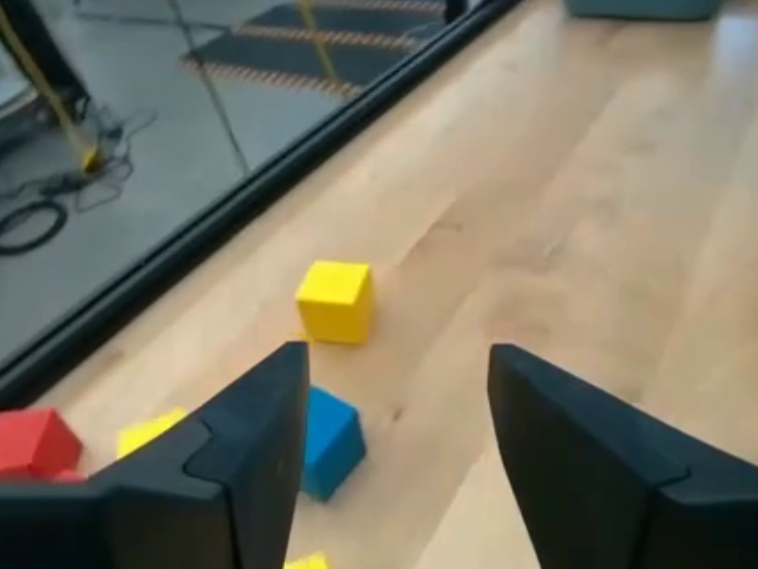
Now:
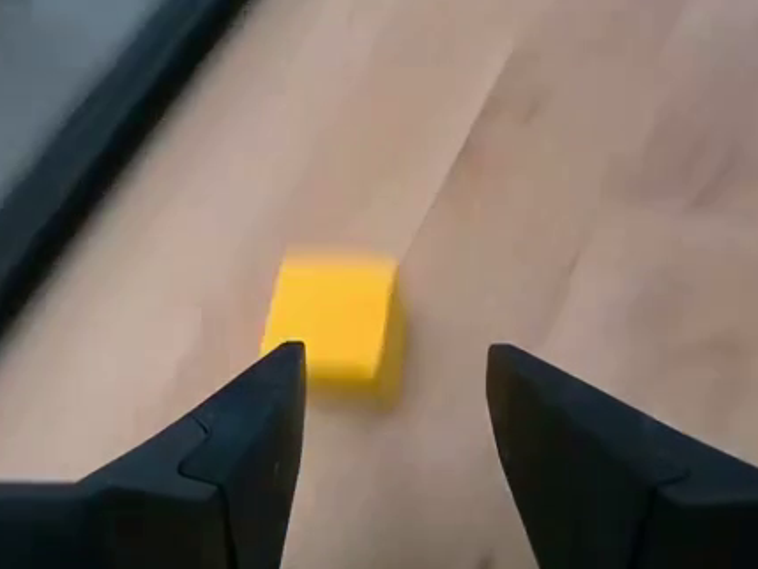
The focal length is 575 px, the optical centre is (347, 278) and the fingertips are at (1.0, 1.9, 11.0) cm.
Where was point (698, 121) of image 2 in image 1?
[542, 237]
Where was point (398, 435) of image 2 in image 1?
[363, 356]
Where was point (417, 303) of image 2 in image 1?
[385, 302]
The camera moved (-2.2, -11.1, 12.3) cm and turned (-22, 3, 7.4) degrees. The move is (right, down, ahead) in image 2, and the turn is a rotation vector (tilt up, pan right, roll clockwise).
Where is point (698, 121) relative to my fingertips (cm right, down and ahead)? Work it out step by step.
In image 1: (542, 237)
Lens distortion: small
With the camera's turn undone = (542, 237) rotated by (22, -3, -7.4) degrees = (507, -27)
Shift in x = 507 - 698 = -191 px
Pixels from centre = 507 - 347 = 160 px
Depth = (focal length · move right - pixels from centre · move ahead) / shift = (575 · (-2.2) - 160 · 12.3) / (-191) = (-1265 - 1968) / (-191) = -3233 / (-191) = 16.9 cm
Right of the camera ≈ 10.5 cm
Down from the camera ≈ -4.7 cm
Offset = (right, down, depth) - fingertips = (10.5, -4.7, 16.9) - (1.0, 1.9, 11.0) = (9.5, -6.6, 5.9) cm
If I closed now, would that point be between the fingertips? no
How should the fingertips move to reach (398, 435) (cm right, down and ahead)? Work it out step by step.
In image 1: (363, 356)
Lens distortion: small
With the camera's turn undone = (363, 356) rotated by (22, -3, -7.4) degrees = (328, 131)
Shift in y = 131 - 435 = -304 px
Pixels from centre = 131 - 278 = -147 px
Depth = (focal length · move down - pixels from centre · move ahead) / shift = (575 · (-11.1) - (-147) · 12.3) / (-304) = (-6382.5 - (-1808.1)) / (-304) = -4574.4 / (-304) = 15.0 cm
Right of the camera = (x - centre x) · depth / focal length = (398 - 347) · 15.0 / 575 = 1.3 cm
Down from the camera = (y - centre y) · depth / focal length = (435 - 278) · 15.0 / 575 = 4.1 cm
Offset = (right, down, depth) - fingertips = (1.3, 4.1, 15.0) - (1.0, 1.9, 11.0) = (0.3, 2.2, 4.0) cm
If I closed now, would that point be between the fingertips? no
